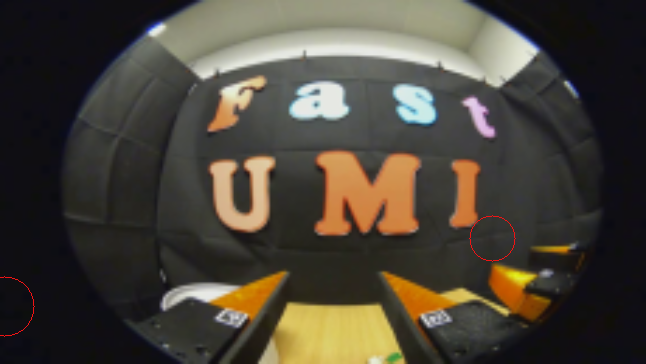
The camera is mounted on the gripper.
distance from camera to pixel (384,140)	25.5 inches.
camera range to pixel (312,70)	29.2 inches.
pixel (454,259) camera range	22.4 inches.
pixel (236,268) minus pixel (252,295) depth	19.7 inches.
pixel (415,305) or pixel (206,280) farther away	Pixel (206,280).
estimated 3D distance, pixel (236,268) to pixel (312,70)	41.8 inches.
